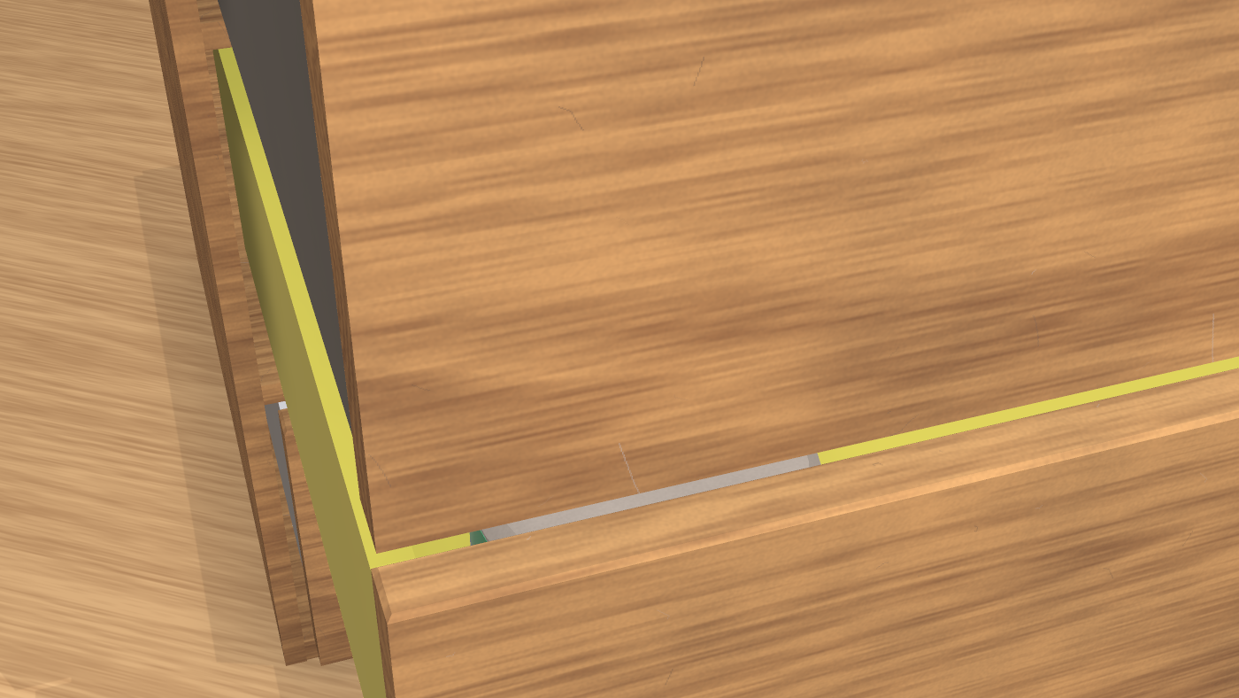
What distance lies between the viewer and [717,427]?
8.80 inches

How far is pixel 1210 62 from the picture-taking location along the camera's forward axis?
213 mm

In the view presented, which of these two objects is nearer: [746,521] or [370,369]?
[370,369]

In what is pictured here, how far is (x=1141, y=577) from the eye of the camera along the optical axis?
284mm

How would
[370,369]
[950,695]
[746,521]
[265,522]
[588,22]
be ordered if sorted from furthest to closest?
[265,522] → [950,695] → [746,521] → [370,369] → [588,22]

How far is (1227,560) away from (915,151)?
13.6 cm

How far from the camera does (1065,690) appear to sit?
30.0 cm

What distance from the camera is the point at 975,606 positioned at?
27.0 cm

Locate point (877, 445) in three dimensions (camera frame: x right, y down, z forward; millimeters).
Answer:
(71, 27, 406)

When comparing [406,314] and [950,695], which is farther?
[950,695]

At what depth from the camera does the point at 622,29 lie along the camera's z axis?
0.580 ft

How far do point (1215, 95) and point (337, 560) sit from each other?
21.0cm

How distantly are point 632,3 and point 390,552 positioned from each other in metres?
0.12

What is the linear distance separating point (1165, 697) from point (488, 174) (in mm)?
212

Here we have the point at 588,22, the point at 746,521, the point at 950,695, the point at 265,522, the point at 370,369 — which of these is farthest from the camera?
the point at 265,522

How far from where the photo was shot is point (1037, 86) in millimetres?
204

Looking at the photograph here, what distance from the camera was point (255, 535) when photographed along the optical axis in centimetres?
54.4

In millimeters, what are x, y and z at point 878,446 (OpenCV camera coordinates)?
(71, 27, 405)

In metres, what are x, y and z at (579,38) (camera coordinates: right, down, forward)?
(-0.005, -0.037, 0.176)

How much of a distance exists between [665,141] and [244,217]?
28.1cm

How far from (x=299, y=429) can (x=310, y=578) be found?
9.7 centimetres

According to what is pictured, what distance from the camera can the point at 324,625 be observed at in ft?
1.56
